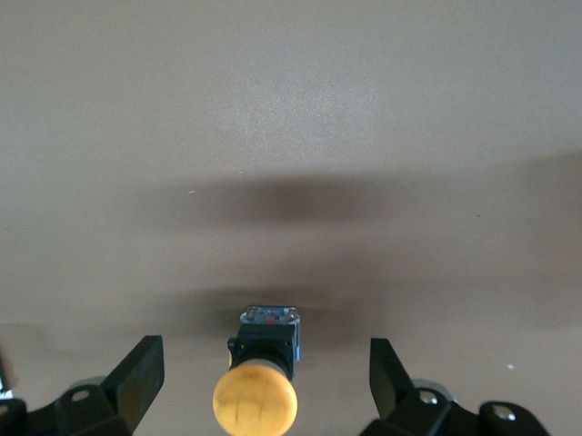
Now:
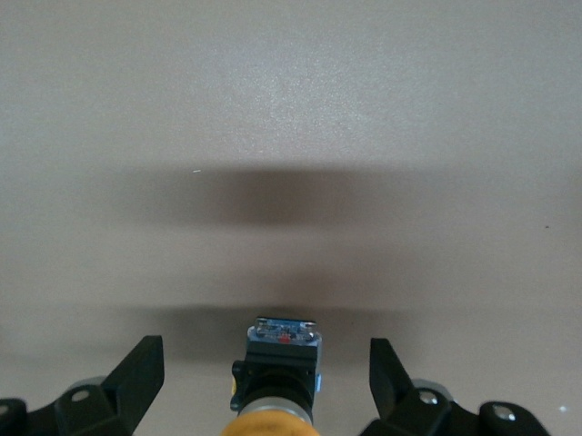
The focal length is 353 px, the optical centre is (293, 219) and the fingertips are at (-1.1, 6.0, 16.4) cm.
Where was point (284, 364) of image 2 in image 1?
[268, 338]
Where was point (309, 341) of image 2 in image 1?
[290, 321]
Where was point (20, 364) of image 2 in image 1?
[62, 358]
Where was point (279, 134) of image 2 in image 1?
[271, 150]
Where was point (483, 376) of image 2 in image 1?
[442, 343]
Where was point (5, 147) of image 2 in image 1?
[35, 174]
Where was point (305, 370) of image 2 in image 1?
[284, 342]
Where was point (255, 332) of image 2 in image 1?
[247, 317]
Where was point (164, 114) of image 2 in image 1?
[171, 138]
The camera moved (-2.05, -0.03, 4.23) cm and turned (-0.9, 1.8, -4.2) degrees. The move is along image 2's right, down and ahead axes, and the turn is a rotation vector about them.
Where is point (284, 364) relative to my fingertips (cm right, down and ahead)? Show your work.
Match in image 1: (268, 338)
Lens distortion: small
Corrected for the turn = (268, 338) rotated by (0.9, -1.8, 4.2) degrees = (249, 330)
Shift in x = 249 − 284 = -35 px
Pixels from centre = 249 − 293 = -44 px
Depth = (focal length × move right − pixels from centre × move ahead) / shift = (353 × (-2.05) − (-44) × 4.23) / (-35) = (-723.65 − (-186.12)) / (-35) = -537.53 / (-35) = 15.4 cm
Right of the camera = (x − centre x) × depth / focal length = (284 − 293) × 15.4 / 353 = -0.4 cm
Down from the camera = (y − centre y) × depth / focal length = (364 − 219) × 15.4 / 353 = 6.3 cm
From the fingertips = (right, down, depth) − fingertips = (-0.4, 6.3, 15.4) − (-1.1, 6.0, 16.4) = (0.7, 0.3, -1.0) cm
If I closed now, would that point be between the fingertips? yes
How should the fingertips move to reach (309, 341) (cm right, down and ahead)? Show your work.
Match in image 1: (290, 321)
Lens distortion: small
Corrected for the turn = (290, 321) rotated by (0.9, -1.8, 4.2) degrees = (272, 314)
Shift in x = 272 − 309 = -37 px
Pixels from centre = 272 − 293 = -21 px
Depth = (focal length × move right − pixels from centre × move ahead) / shift = (353 × (-2.05) − (-21) × 4.23) / (-37) = (-723.65 − (-88.83)) / (-37) = -634.82 / (-37) = 17.2 cm
Right of the camera = (x − centre x) × depth / focal length = (309 − 293) × 17.2 / 353 = 0.8 cm
Down from the camera = (y − centre y) × depth / focal length = (341 − 219) × 17.2 / 353 = 5.9 cm
From the fingertips = (right, down, depth) − fingertips = (0.8, 5.9, 17.2) − (-1.1, 6.0, 16.4) = (1.9, -0.1, 0.8) cm
If I closed now, would that point be between the fingertips? maybe
